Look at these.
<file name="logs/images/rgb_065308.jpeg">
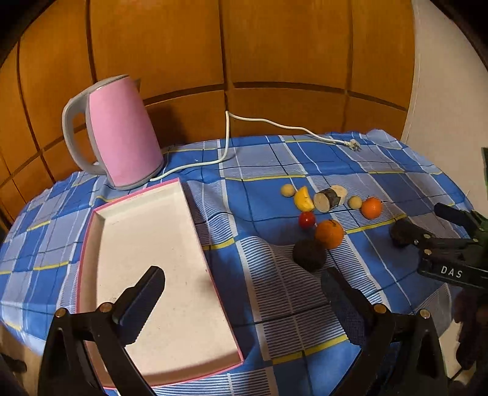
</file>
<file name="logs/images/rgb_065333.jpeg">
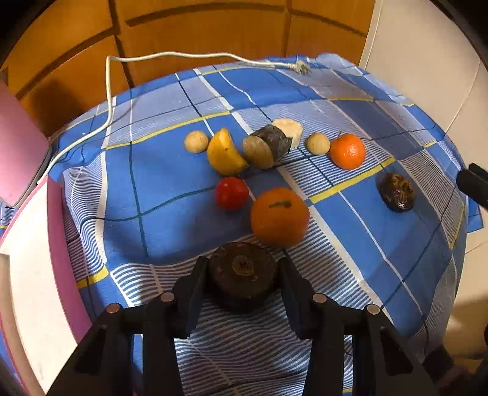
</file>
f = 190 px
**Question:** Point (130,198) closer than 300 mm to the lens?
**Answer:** yes

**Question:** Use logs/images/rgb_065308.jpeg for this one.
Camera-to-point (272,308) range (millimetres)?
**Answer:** ~179 mm

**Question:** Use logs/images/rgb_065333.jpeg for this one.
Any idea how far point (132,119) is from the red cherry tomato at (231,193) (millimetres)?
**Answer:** ~207 mm

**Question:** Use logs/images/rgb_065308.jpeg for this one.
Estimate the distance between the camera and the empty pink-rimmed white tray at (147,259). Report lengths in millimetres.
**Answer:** ~228 mm

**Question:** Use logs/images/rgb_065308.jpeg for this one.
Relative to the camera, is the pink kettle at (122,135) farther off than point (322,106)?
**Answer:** no

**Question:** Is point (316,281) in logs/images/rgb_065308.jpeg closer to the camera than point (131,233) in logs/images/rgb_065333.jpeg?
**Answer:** no

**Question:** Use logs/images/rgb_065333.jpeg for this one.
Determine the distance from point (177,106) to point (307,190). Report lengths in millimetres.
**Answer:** ~208 mm

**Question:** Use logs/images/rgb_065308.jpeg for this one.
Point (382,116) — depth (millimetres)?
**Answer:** ~499 mm

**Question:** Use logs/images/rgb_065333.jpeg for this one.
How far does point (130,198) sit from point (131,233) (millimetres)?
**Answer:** ~41 mm

